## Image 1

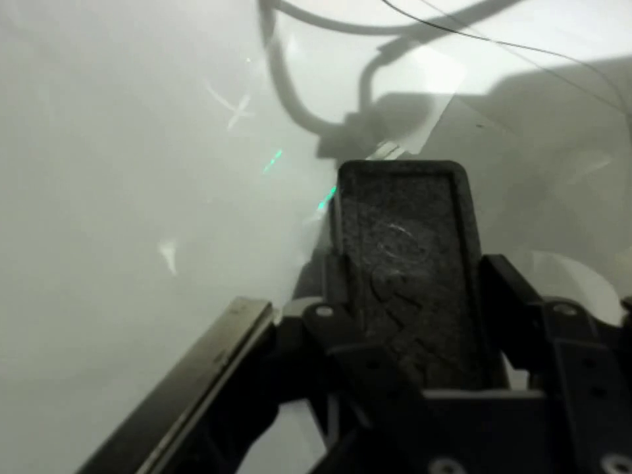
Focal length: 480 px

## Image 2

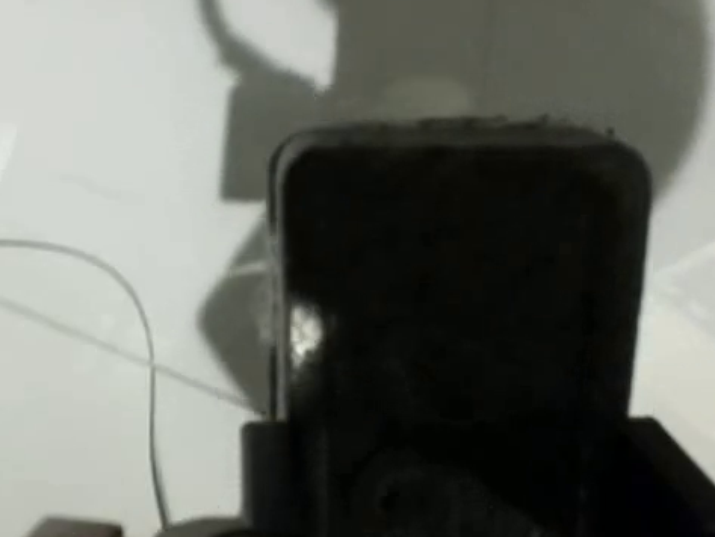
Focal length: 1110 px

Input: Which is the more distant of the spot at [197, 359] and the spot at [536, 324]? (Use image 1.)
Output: the spot at [536, 324]
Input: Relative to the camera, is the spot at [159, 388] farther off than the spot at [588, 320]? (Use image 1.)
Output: no
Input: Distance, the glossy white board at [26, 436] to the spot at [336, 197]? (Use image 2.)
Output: approximately 22.3 centimeters
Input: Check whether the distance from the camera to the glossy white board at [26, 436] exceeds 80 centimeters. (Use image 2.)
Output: no
